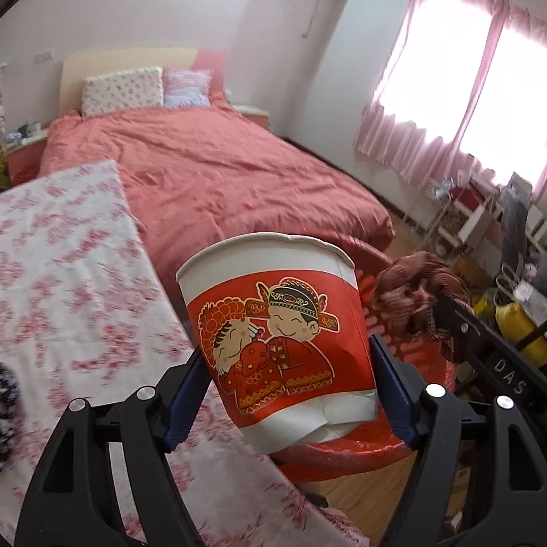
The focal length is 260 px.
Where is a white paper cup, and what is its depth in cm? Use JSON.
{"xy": [281, 340], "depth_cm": 8.9}
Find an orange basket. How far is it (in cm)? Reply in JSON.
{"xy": [348, 454], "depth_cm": 15.1}
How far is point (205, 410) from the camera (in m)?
0.143
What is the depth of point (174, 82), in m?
1.539
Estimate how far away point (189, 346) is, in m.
0.171
